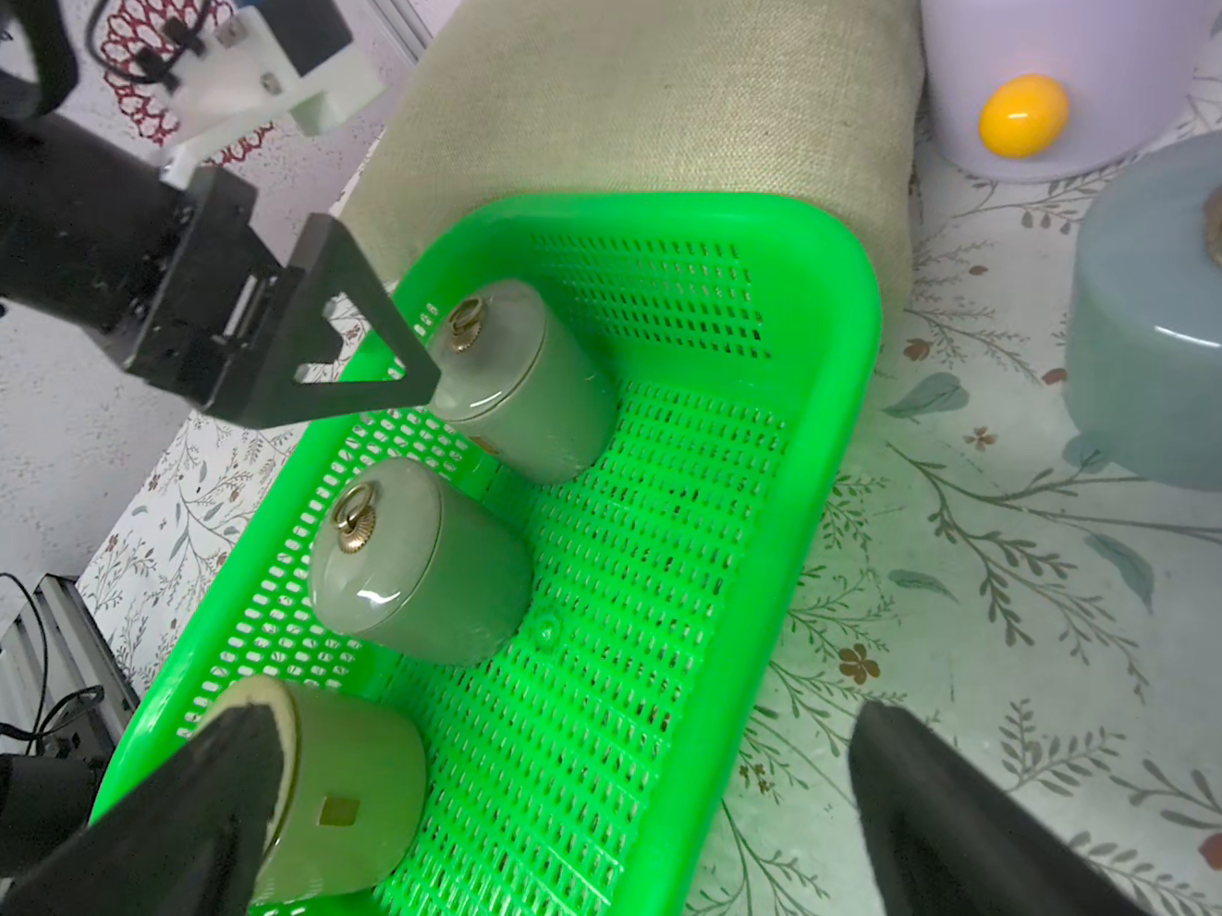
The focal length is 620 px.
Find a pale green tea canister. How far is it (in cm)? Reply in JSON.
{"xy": [420, 575], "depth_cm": 27.5}
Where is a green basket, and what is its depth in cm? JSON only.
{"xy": [715, 294], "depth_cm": 30.2}
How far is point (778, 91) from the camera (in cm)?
27.7
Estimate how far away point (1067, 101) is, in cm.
25.3
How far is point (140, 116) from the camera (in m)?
0.648
